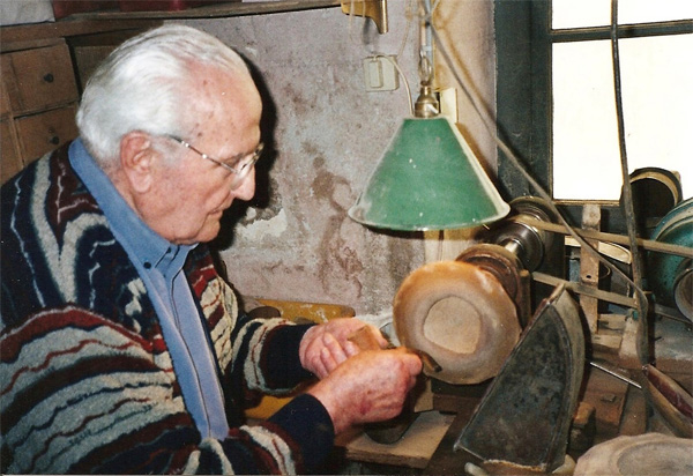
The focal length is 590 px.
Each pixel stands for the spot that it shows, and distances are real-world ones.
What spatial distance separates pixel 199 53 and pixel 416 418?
4.77 ft

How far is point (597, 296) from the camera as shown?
86.4 inches

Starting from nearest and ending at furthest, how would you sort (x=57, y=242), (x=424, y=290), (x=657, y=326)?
(x=57, y=242) → (x=424, y=290) → (x=657, y=326)

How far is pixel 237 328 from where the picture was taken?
195cm

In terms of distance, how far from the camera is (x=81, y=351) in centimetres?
122

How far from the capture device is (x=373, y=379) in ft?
4.94

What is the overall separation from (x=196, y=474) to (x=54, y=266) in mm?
535

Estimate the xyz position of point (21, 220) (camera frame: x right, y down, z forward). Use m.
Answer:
(-0.71, -0.04, 1.29)

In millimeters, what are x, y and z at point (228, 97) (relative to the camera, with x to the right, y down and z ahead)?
(-280, -332, 1393)

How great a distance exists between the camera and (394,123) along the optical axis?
7.76 feet

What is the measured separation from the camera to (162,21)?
8.89 feet

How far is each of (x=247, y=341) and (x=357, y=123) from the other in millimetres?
1029

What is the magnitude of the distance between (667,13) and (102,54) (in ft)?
8.31

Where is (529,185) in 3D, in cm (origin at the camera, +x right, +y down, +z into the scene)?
(90, -26, 288)

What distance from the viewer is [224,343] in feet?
6.06

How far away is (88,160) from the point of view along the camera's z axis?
1393 millimetres

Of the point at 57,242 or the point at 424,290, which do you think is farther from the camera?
the point at 424,290

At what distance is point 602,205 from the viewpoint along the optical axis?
2.73 m

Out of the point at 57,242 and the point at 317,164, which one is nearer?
the point at 57,242

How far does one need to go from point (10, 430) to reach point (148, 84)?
79 centimetres

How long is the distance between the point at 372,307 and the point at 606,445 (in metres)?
1.27

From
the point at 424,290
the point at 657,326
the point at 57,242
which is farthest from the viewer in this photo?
the point at 657,326

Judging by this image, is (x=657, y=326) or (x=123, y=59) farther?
(x=657, y=326)
